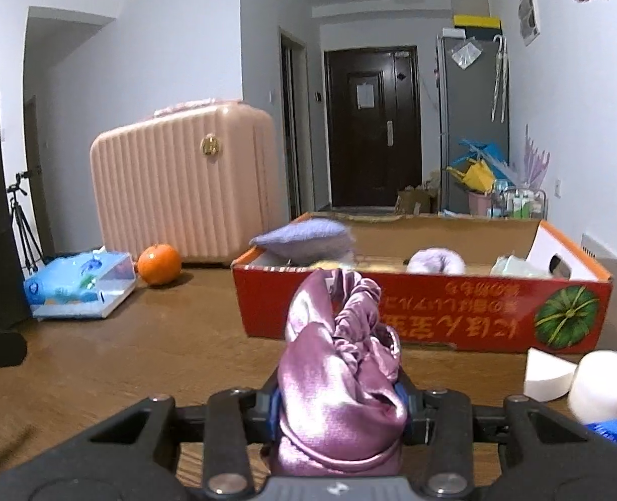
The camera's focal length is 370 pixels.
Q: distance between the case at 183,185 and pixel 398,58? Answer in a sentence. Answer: Going straight from the case at 183,185 to pixel 398,58 covers 458 cm.
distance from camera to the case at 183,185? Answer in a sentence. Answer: The case at 183,185 lies at roughly 52 cm from the camera.
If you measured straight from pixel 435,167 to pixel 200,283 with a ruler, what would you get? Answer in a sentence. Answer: Between pixel 435,167 and pixel 200,283, the distance is 454 cm.
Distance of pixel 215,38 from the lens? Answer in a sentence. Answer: Seen from the camera, pixel 215,38 lies at a depth of 257 cm.
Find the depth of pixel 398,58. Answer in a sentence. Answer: Pixel 398,58 appears at a camera distance of 422 cm.
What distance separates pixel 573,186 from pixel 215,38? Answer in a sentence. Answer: Between pixel 573,186 and pixel 215,38, the distance is 266 cm.
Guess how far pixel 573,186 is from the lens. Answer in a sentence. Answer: The scene depth at pixel 573,186 is 134 cm.
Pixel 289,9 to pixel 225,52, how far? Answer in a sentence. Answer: The straight-line distance between pixel 289,9 and pixel 225,52 is 139 cm.
